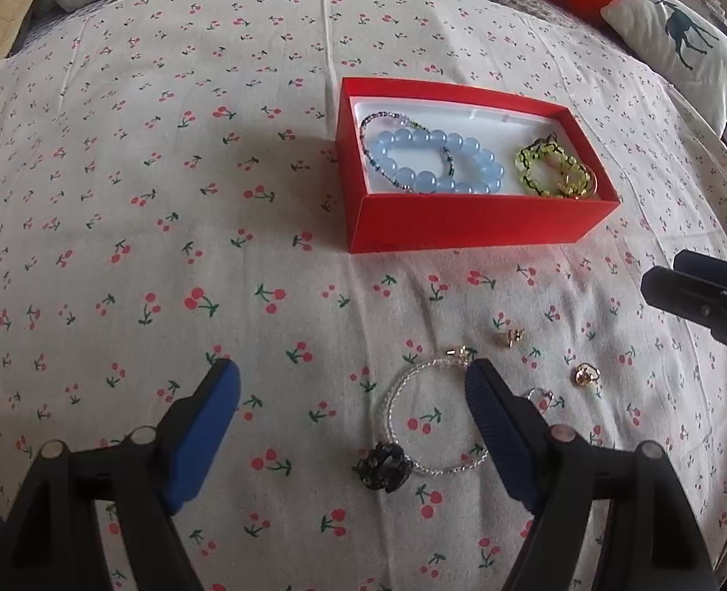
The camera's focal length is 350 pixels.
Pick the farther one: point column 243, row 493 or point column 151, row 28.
point column 151, row 28

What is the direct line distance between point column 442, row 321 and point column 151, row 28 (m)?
0.399 m

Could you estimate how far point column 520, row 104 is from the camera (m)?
0.207 m

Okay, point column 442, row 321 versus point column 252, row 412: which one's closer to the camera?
point column 252, row 412

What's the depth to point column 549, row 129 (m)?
0.215 m

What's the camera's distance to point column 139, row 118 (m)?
0.209 m

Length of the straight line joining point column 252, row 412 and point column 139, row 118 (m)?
0.240 m

